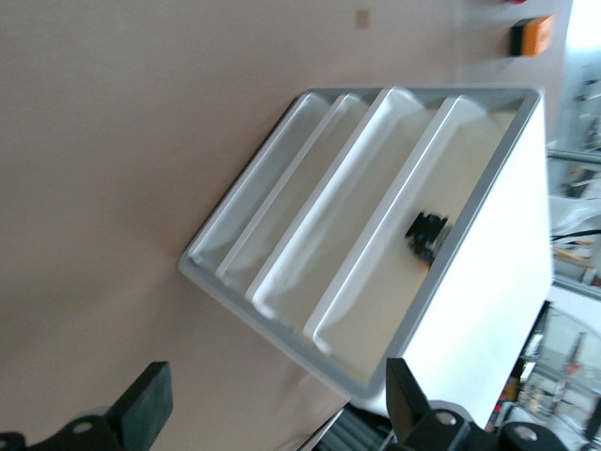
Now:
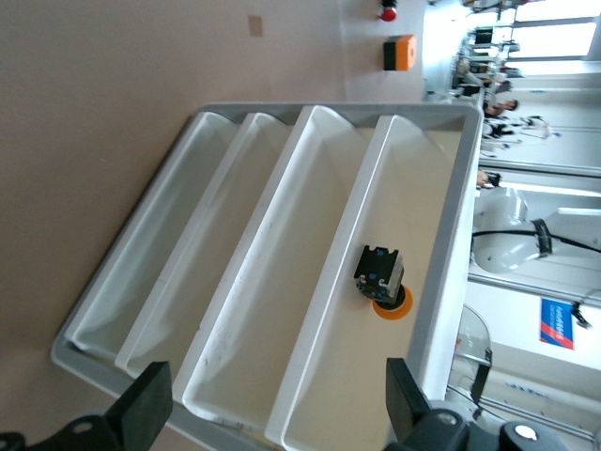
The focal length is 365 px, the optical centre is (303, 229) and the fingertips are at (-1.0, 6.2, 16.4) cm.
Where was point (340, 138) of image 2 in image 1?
[414, 117]
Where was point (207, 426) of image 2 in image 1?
[267, 321]
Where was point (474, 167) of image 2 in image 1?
[523, 145]
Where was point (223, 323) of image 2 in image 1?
[291, 254]
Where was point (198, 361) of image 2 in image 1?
[267, 275]
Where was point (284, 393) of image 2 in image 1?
[321, 306]
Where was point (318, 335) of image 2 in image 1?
[355, 271]
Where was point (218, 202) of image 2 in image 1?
[305, 164]
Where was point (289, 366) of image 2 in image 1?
[329, 288]
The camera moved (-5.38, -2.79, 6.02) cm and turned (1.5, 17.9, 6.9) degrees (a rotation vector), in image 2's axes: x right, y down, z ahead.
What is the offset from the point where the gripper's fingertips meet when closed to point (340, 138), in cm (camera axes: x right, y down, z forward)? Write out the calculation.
In image 1: (414, 117)
Lens distortion: small
Without the rotation = (414, 117) rotated by (-1.5, -17.9, -6.9) degrees = (284, 126)
Shift in x = 284 - 340 = -56 px
Pixels from centre = 284 - 303 = -19 px
Depth = (focal length * move right - pixels from centre * move ahead) / shift = (365 * (-5.38) - (-19) * 6.02) / (-56) = (-1963.7 - (-114.38)) / (-56) = -1849.32 / (-56) = 33.0 cm
Right of the camera = (x - centre x) * depth / focal length = (340 - 303) * 33.0 / 365 = 3.3 cm
Down from the camera = (y - centre y) * depth / focal length = (138 - 229) * 33.0 / 365 = -8.2 cm
Offset = (right, down, depth) - fingertips = (3.3, -8.2, 33.0) - (-1.0, 6.2, 16.4) = (4.3, -14.4, 16.6) cm
Between the fingers? no
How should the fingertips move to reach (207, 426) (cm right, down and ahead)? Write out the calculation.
In image 1: (267, 321)
Lens distortion: small
Without the rotation = (267, 321) rotated by (-1.5, -17.9, -6.9) degrees = (157, 350)
Shift in y = 350 - 426 = -76 px
Pixels from centre = 350 - 229 = 121 px
Depth = (focal length * move down - pixels from centre * move ahead) / shift = (365 * (-2.79) - 121 * 6.02) / (-76) = (-1018.35 - 728.42) / (-76) = -1746.77 / (-76) = 23.0 cm
Right of the camera = (x - centre x) * depth / focal length = (207 - 303) * 23.0 / 365 = -6.0 cm
Down from the camera = (y - centre y) * depth / focal length = (426 - 229) * 23.0 / 365 = 12.4 cm
Offset = (right, down, depth) - fingertips = (-6.0, 12.4, 23.0) - (-1.0, 6.2, 16.4) = (-5.0, 6.2, 6.6) cm
Between the fingers? no
